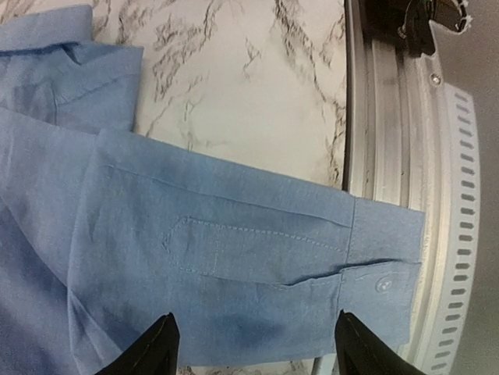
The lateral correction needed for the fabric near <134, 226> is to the left.
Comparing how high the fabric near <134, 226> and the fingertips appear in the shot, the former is higher.
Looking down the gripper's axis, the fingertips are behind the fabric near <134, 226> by 5.0 centimeters.
